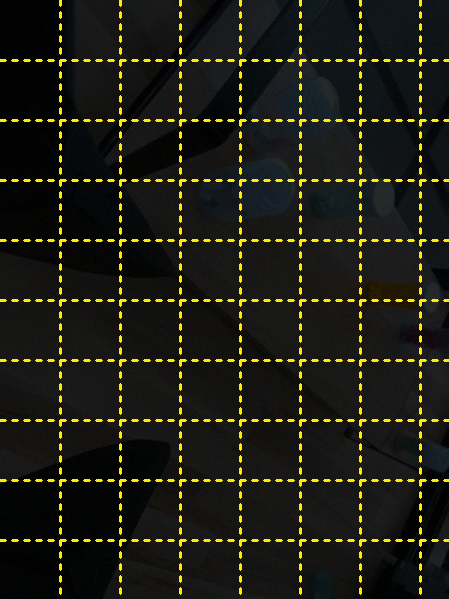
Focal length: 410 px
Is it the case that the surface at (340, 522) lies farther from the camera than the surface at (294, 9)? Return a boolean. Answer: true
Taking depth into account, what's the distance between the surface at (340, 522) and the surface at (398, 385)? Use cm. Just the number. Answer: 19.3
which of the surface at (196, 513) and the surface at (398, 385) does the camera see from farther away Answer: surface at (398, 385)
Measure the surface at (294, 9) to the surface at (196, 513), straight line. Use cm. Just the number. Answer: 36.1
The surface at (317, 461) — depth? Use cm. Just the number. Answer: 44.4
